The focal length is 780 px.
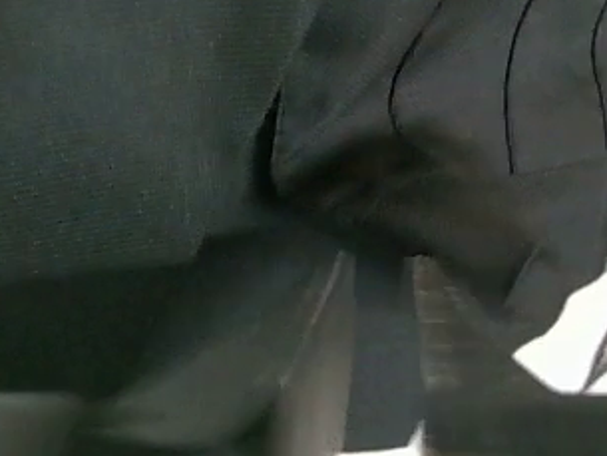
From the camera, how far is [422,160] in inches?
8.16

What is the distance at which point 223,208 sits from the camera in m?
0.170

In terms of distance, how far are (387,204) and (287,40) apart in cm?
6.3

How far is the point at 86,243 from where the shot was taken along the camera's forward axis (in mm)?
147

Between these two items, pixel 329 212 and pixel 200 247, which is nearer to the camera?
pixel 200 247

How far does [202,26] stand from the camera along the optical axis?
143mm

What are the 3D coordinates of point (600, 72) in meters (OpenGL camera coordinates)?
(0.103, 0.054, -0.259)

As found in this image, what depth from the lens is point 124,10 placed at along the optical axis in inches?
5.19

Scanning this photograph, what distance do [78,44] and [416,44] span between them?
0.293 ft

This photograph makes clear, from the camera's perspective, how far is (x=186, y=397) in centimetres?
8.9

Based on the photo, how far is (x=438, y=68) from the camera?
0.198 meters

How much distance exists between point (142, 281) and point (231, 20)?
5.5 centimetres

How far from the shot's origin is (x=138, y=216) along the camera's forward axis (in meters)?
0.152

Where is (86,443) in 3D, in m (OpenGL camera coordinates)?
(-0.017, -0.017, -0.065)

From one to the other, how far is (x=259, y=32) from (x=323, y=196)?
0.169 ft

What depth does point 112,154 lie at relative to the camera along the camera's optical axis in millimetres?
141

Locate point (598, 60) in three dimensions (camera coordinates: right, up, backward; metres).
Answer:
(0.101, 0.057, -0.255)

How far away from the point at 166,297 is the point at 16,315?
31 mm

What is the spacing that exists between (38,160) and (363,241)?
0.091 m
